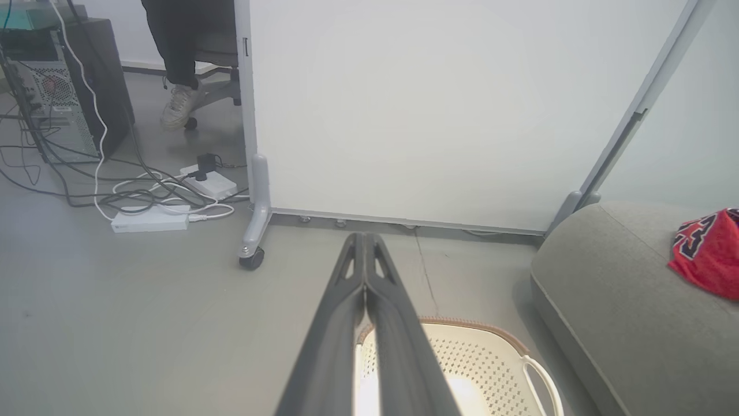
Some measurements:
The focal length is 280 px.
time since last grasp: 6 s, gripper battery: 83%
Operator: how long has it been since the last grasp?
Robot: it's been 6 seconds since the last grasp.
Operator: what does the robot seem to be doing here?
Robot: it looks like it may be about to move the red cloth from the sofa into the basket.
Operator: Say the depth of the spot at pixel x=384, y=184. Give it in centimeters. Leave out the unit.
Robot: 82.4
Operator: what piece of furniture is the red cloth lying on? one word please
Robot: sofa
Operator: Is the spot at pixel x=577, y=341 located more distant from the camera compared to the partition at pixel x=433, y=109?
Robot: No
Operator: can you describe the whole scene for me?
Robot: a closed gripper points out over a grey floor, with a cream basket beneath it and a grey sofa holding a red cloth on the right. a white board on wheels stands across the back. on the left there's a computer tower, a tangle of cables and power strips, and someone's leg by an office chair.
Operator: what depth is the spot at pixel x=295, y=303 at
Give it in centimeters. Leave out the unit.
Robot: 68.6
